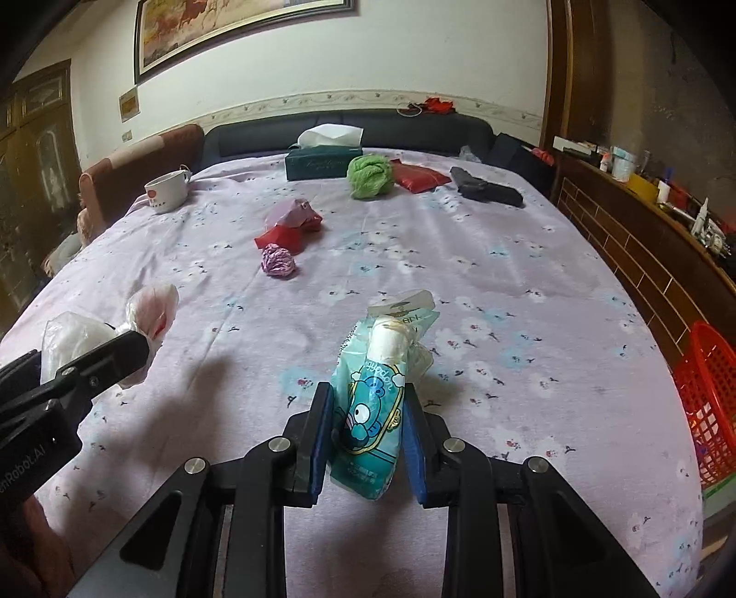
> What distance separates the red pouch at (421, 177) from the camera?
~0.429 metres.
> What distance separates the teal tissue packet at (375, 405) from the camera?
~0.104 metres.
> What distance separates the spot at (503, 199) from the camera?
~0.405 metres.
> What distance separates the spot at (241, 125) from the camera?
~1.363 metres.
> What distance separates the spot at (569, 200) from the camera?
~0.853 metres.
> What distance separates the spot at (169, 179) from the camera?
~0.381 metres.
